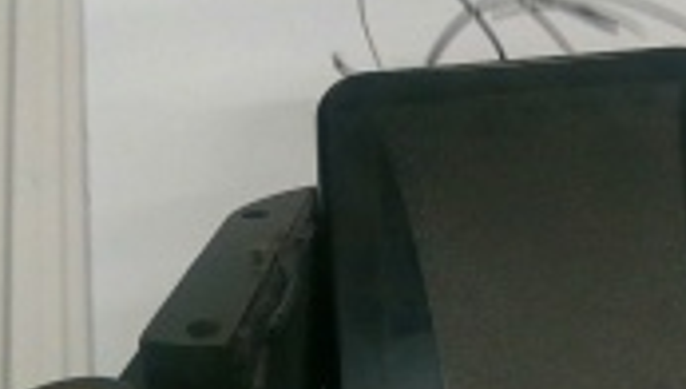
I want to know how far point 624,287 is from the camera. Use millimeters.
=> Point 624,287 sits about 77 mm away.
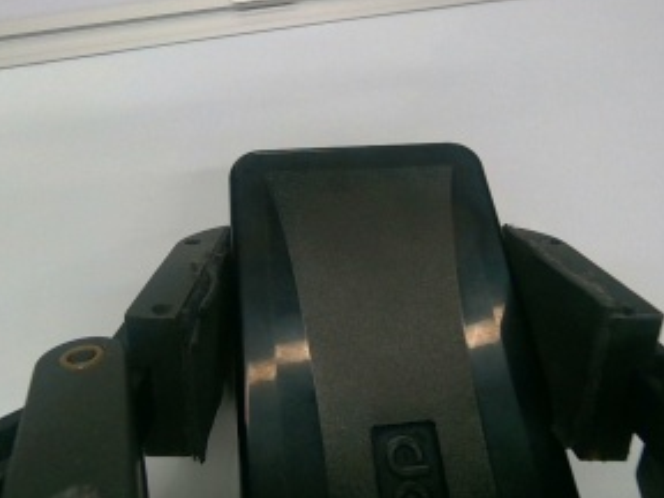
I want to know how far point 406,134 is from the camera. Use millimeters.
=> Point 406,134 sits about 146 mm away.
